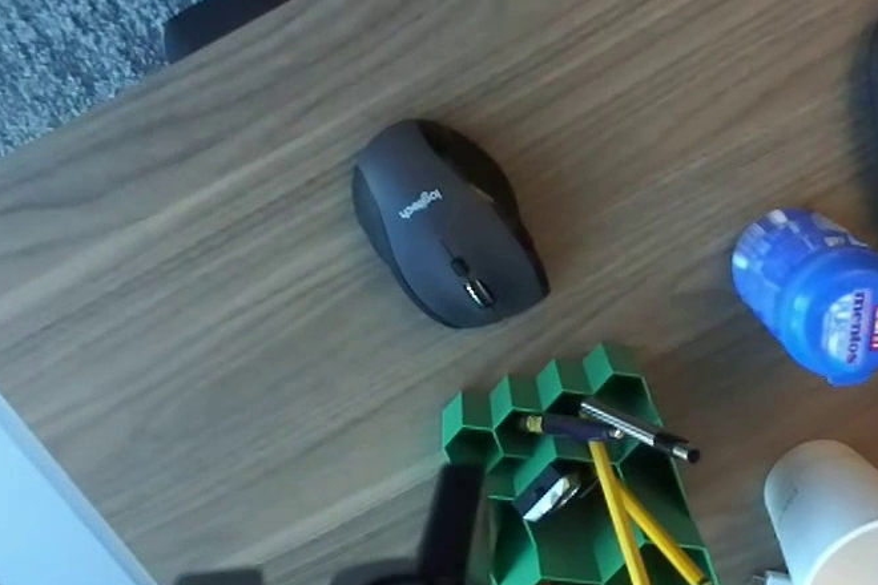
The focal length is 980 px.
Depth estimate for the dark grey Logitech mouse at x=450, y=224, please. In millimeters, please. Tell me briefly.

430 mm or so.

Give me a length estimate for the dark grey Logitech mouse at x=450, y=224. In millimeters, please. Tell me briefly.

close to 101 mm

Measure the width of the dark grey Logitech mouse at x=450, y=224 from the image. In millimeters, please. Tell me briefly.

About 67 mm across.

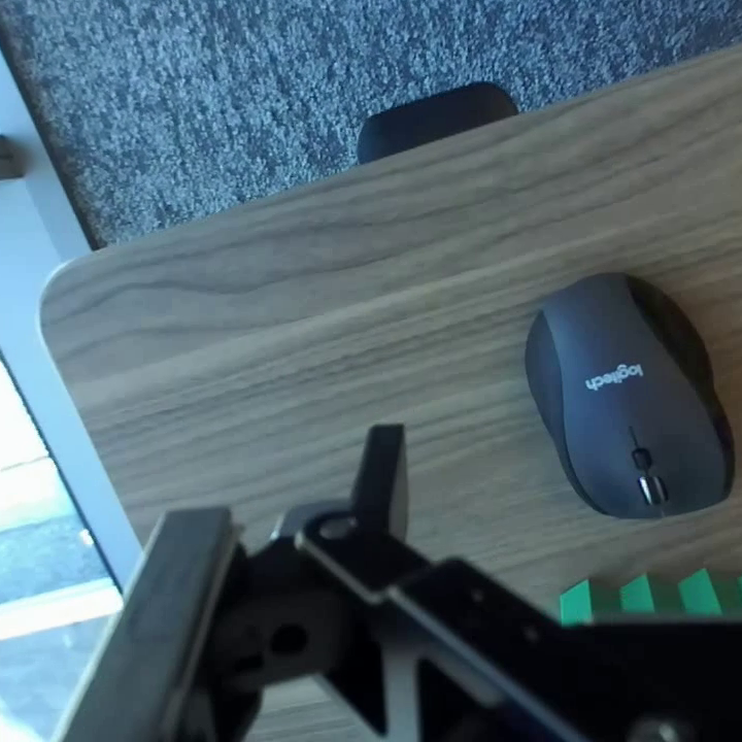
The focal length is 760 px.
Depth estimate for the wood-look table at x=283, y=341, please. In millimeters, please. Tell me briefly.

318 mm or so.

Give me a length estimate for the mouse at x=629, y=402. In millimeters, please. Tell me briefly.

close to 98 mm

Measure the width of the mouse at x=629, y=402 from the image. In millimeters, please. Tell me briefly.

About 66 mm across.

